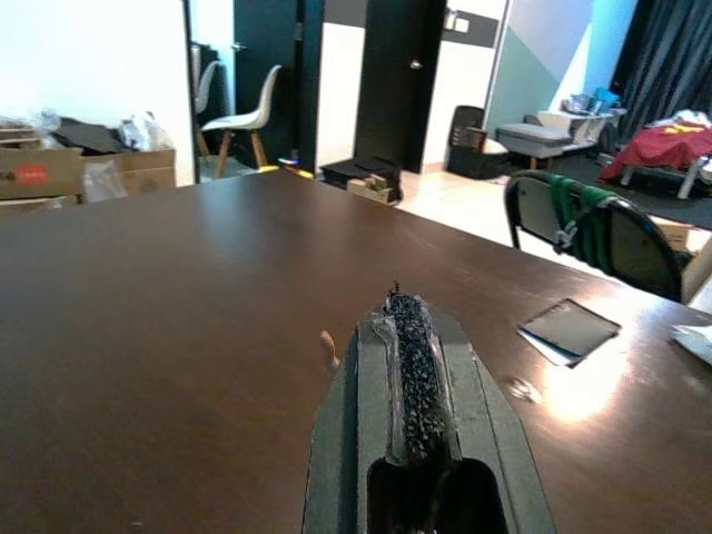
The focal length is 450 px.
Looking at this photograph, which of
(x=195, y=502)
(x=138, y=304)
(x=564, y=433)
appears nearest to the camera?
(x=195, y=502)

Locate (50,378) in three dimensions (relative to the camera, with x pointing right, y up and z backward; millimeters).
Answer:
(-203, -76, -297)

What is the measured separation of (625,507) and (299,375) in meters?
0.210

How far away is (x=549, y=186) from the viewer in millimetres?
808

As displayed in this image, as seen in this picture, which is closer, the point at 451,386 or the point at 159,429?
the point at 451,386

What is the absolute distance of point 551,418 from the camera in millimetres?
306

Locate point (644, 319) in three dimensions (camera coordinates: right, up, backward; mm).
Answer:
(278, -54, -435)

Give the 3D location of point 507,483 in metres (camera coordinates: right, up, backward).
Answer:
(0.021, -0.031, -0.064)

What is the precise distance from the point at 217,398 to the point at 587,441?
241mm

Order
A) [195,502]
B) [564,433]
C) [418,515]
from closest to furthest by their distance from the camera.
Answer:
[418,515] → [195,502] → [564,433]

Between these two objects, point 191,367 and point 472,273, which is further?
point 472,273

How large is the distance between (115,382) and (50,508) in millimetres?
90

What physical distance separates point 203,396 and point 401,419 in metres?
0.256

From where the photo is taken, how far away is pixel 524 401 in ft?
1.047

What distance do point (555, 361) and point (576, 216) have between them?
49.0 centimetres

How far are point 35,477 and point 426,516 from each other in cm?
25.2

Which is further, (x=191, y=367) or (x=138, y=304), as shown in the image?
(x=138, y=304)

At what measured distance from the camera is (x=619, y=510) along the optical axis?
248mm

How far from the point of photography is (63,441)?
255 millimetres

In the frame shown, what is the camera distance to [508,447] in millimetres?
68

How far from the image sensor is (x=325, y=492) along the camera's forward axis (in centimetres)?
6.3

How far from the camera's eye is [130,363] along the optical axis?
31.7cm

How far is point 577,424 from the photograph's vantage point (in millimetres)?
303
